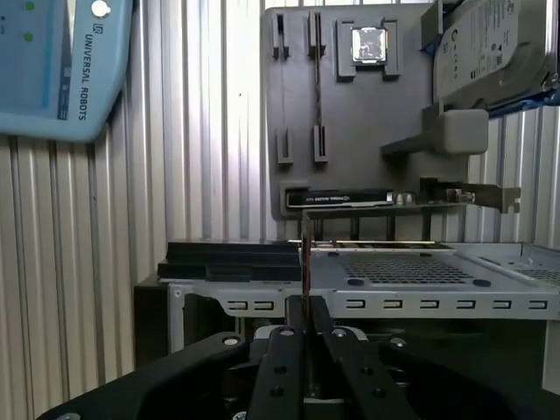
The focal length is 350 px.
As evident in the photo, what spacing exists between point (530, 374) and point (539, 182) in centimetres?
22.8

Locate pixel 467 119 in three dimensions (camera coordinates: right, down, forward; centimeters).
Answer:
(12.0, -6.1, 22.1)

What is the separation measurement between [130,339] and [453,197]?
0.359 meters

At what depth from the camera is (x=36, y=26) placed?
0.322 metres

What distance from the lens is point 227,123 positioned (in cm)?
36.0

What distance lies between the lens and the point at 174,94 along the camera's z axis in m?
0.356

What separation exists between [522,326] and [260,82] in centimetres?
31.1

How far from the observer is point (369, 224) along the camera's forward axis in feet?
1.223

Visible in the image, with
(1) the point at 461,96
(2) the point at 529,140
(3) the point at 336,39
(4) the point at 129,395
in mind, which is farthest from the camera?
(2) the point at 529,140

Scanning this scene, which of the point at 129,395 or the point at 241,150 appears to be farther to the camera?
the point at 241,150

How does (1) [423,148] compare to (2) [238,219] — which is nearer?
(1) [423,148]

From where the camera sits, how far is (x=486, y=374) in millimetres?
86

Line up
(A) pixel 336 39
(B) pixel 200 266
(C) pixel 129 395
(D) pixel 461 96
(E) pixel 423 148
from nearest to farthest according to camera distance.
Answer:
(C) pixel 129 395 < (B) pixel 200 266 < (E) pixel 423 148 < (D) pixel 461 96 < (A) pixel 336 39

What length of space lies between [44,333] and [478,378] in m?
0.436

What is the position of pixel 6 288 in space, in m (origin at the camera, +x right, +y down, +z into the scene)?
(-0.299, 0.081, 0.373)

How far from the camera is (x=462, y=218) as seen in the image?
0.374 meters

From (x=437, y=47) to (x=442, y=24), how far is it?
2.4cm

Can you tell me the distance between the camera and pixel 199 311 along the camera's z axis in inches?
8.55

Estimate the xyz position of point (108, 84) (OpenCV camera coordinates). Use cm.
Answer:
(-16.2, -12.2, 32.4)

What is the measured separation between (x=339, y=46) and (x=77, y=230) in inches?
13.10

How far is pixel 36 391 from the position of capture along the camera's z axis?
1.255 feet

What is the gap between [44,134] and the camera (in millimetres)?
328

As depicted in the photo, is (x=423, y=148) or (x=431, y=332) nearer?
(x=431, y=332)
